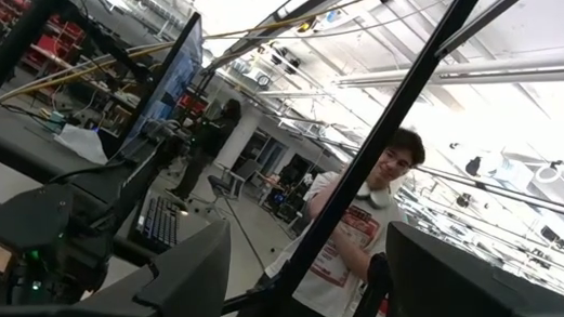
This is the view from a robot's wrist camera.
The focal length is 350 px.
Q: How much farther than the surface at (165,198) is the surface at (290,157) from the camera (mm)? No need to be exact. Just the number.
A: 4011
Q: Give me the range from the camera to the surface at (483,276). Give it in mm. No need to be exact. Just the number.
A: 69
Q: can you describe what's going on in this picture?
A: it's a tilted view of a big workshop or lab with a bright white ceiling full of beams and pipes. a dark-haired person in a white t-shirt with red print stands behind a black bar, looking down, and someone in dark clothes stands further back on the left. there's a monitor and a keyboard on the left, and dark gripper parts along the bottom edge.
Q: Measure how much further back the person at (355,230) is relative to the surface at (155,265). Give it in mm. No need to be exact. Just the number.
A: 1249
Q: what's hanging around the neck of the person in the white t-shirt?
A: what looks like headphones
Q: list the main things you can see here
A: two people, a monitor, a keyboard, a chair, black bars, cables, dark gripper parts, ceiling beams and pipes
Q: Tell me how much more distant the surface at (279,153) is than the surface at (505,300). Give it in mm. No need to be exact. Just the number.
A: 5260
